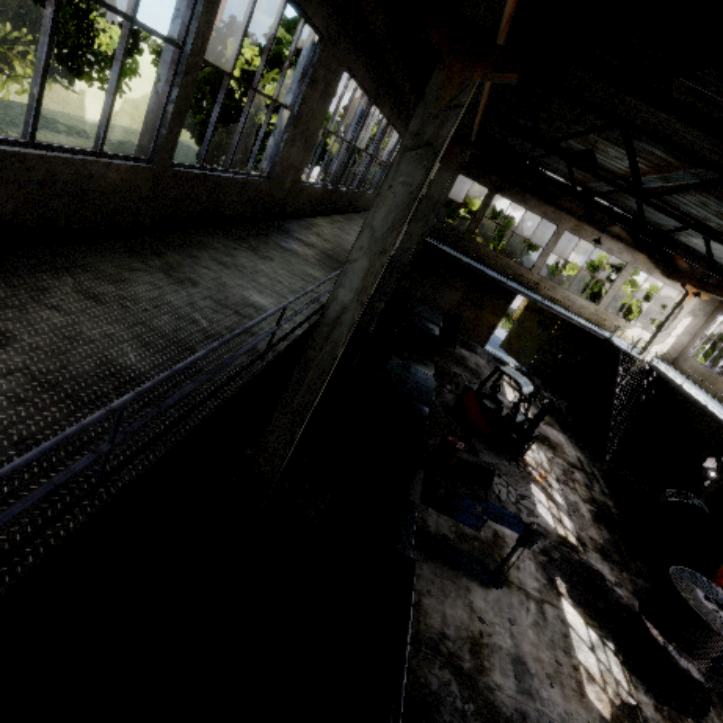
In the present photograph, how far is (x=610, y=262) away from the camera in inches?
1915

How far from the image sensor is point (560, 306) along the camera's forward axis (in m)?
27.8

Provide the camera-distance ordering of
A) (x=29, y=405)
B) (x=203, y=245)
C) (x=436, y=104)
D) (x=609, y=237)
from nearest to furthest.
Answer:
1. (x=29, y=405)
2. (x=436, y=104)
3. (x=203, y=245)
4. (x=609, y=237)

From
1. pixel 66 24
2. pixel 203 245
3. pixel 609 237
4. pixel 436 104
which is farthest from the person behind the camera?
pixel 609 237

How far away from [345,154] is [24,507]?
578 inches

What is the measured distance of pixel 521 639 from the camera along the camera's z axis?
30.7 ft

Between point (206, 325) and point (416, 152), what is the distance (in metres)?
3.17

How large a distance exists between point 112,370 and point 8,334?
0.72 meters

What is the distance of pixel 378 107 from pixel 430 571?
13622 millimetres

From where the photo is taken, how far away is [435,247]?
25.7 m

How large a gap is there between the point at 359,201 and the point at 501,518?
14.9 m

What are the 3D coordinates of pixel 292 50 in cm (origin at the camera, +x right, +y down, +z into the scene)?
(-114, -508, 842)

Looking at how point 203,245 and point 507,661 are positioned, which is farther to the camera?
point 507,661

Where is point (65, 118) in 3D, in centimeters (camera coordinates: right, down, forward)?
(-1937, -1584, 3324)

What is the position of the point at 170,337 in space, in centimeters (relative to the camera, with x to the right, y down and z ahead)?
(-176, -21, 461)

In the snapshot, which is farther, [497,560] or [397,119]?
[397,119]

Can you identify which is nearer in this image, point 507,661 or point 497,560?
point 507,661

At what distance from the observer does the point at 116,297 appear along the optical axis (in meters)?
4.82

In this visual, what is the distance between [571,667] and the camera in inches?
366

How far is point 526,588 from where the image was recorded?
10812mm

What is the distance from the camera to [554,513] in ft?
48.2

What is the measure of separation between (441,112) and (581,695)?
9766 mm

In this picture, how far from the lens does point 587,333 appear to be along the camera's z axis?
2796cm
